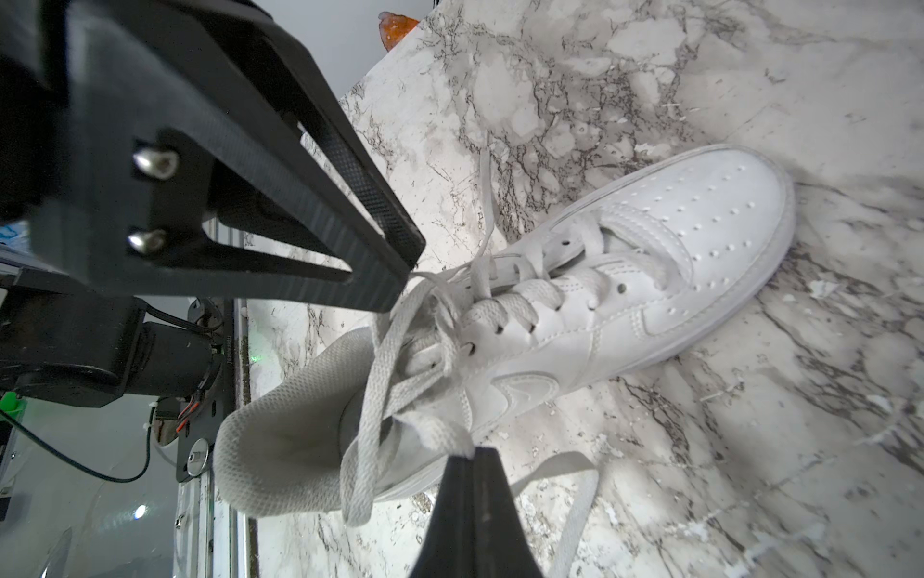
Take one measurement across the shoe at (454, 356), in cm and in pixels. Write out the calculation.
Actual size ~ 26.7 cm
Opposite edges: (217, 485), (787, 177)
Apparent size = sqrt((787 - 217)**2 + (485 - 177)**2) = 648 px
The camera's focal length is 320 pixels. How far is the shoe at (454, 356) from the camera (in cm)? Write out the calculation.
Distance = focal length * actual size / apparent size = 320 * 26.7 / 648 = 13.2 cm
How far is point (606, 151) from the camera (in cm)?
23.3
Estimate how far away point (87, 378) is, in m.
0.259
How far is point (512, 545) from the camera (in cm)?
6.1
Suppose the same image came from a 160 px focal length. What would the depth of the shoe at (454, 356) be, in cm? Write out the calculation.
Distance = focal length * actual size / apparent size = 160 * 26.7 / 648 = 6.6 cm
